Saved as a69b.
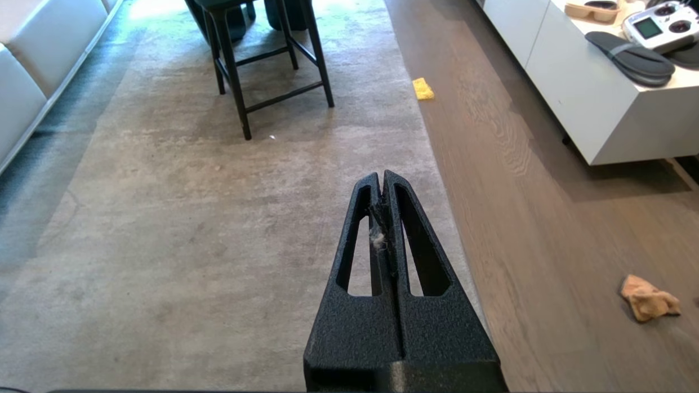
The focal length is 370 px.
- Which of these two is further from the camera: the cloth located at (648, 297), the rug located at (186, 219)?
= rug
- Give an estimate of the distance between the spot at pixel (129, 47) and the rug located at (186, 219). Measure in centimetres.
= 136.9
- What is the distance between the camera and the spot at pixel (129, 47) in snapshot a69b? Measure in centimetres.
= 203.8
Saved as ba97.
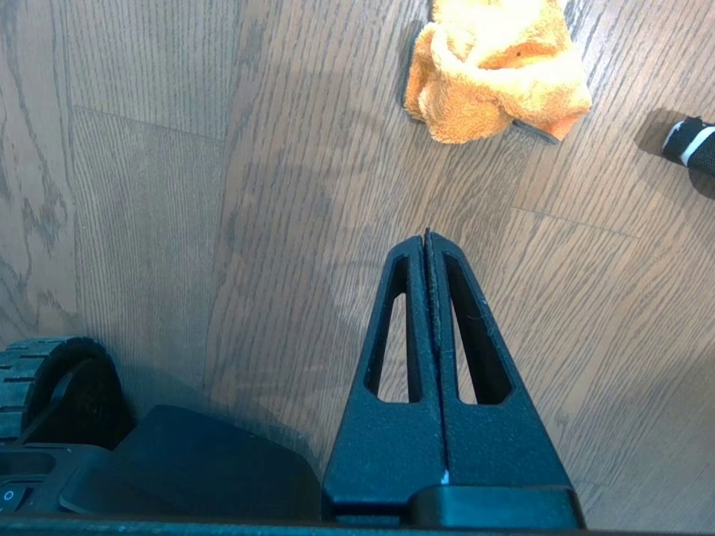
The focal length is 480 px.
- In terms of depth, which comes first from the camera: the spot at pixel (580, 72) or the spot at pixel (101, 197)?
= spot at pixel (580, 72)
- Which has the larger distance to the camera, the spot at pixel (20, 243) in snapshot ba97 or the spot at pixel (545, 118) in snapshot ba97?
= spot at pixel (20, 243) in snapshot ba97
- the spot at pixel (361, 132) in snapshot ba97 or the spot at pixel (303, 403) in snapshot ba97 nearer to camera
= spot at pixel (361, 132) in snapshot ba97
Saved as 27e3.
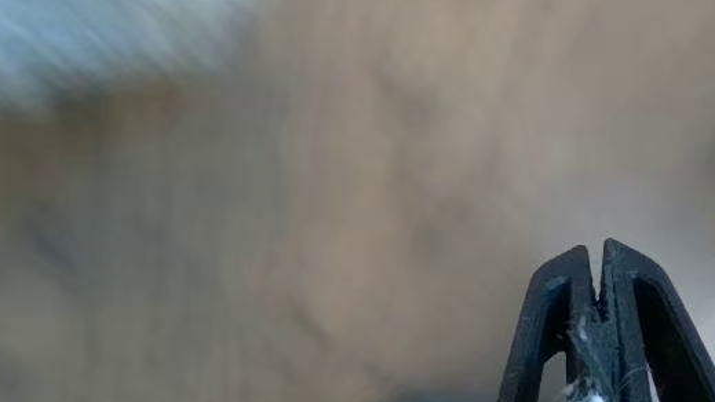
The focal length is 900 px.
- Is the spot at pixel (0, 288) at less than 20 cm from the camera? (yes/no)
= no
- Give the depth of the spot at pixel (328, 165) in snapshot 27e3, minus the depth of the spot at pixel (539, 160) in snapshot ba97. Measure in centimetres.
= -7.8
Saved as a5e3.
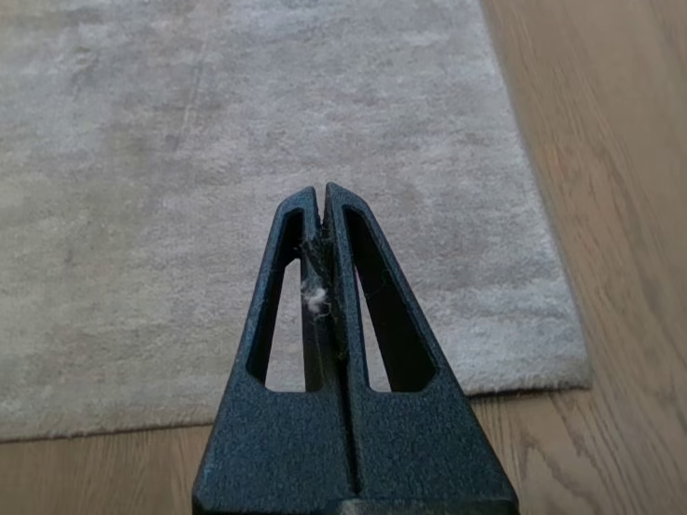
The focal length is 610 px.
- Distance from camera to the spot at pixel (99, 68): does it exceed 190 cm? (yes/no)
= no
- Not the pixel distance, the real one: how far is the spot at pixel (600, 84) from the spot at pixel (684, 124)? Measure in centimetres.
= 12.4
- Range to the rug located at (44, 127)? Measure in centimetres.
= 81.5
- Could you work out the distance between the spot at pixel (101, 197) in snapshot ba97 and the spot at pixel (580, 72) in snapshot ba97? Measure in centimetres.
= 41.2
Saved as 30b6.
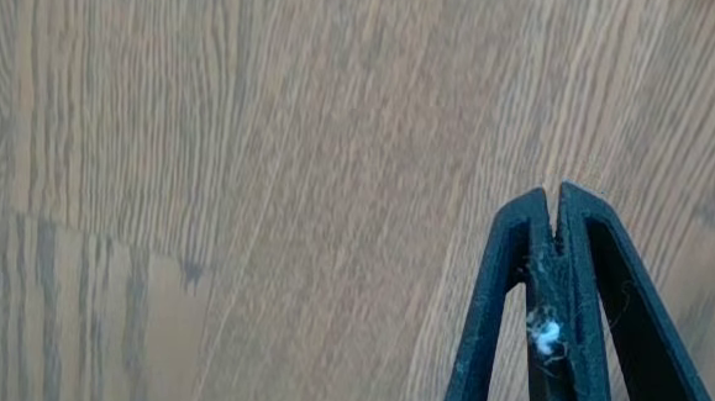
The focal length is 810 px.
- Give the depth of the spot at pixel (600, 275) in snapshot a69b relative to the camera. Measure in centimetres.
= 108.5
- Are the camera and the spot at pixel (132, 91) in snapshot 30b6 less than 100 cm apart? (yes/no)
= yes
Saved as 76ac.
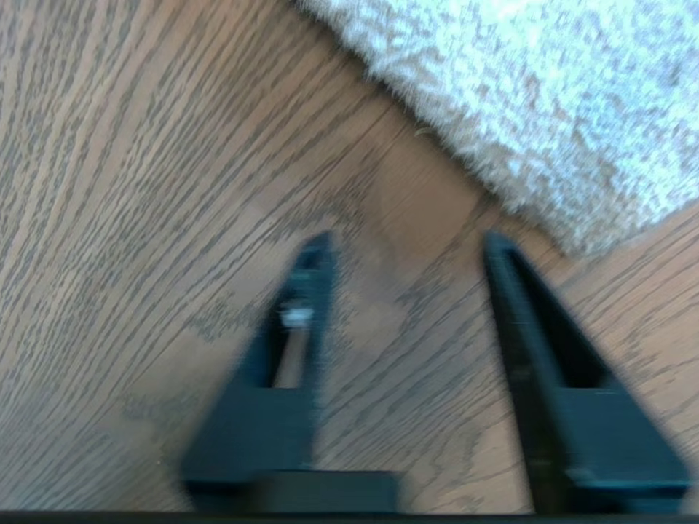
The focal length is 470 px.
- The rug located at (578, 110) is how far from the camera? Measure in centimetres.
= 14.9
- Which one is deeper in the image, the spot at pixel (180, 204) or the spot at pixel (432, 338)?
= spot at pixel (432, 338)
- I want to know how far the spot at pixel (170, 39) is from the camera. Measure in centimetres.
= 17.2
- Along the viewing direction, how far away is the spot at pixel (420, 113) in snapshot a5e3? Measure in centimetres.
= 87.2
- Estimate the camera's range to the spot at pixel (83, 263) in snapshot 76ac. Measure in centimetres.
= 23.6
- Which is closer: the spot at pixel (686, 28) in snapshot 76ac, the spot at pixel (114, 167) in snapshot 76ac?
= spot at pixel (686, 28) in snapshot 76ac
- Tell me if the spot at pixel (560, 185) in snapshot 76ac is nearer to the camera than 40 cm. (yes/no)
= yes
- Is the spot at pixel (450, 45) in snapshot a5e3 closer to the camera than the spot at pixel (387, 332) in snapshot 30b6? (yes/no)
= no
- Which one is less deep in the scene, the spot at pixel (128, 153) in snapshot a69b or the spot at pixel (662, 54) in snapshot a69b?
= spot at pixel (662, 54) in snapshot a69b
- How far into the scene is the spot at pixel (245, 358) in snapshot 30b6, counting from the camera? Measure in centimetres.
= 51.7
